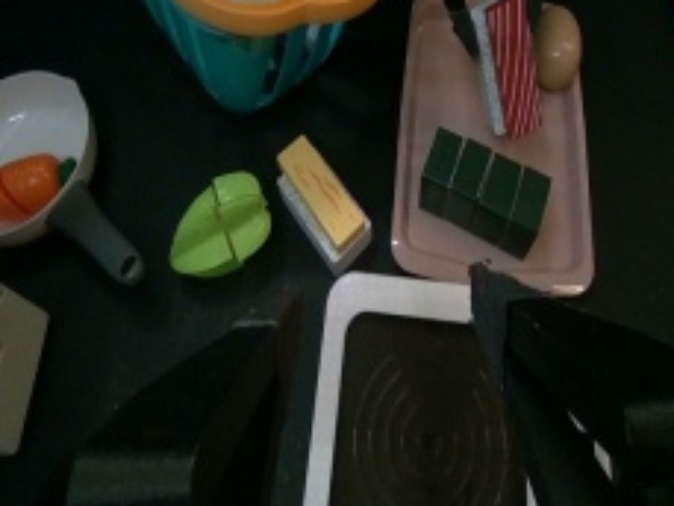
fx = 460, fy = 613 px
1. Suppose the robot wants the bowl at (x=42, y=142) dead centre in its view. Should it rotate the camera right or left?
Left.
2. Which side of the frame should the arm head for if it wants to touch the plate at (x=445, y=95): right or left?
Right.
